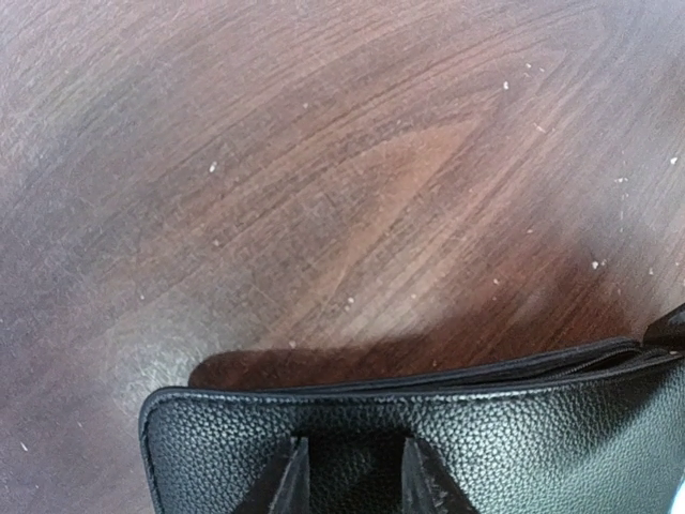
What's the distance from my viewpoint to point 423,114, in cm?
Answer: 13.4
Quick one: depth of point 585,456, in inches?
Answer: 4.0
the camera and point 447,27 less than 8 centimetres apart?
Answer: nope
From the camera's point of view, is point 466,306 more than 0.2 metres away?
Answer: nope
